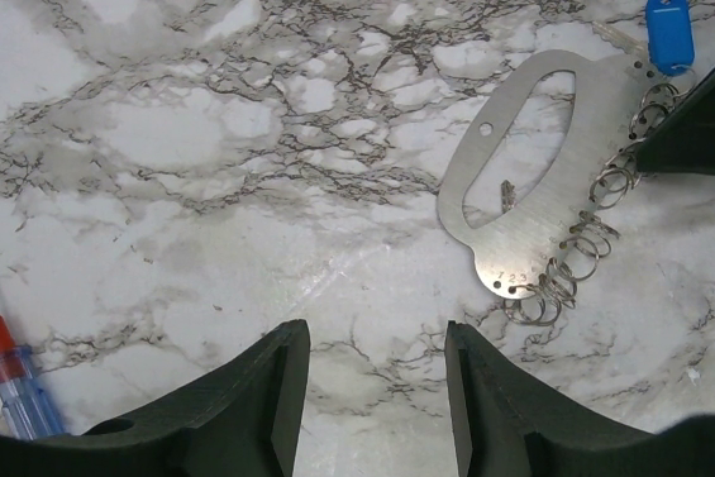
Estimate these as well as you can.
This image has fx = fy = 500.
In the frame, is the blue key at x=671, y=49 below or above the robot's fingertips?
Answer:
Above.
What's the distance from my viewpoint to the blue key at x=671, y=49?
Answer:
26.9 cm.
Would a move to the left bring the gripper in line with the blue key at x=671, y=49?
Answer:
No.
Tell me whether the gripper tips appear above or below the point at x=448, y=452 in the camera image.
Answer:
Above.
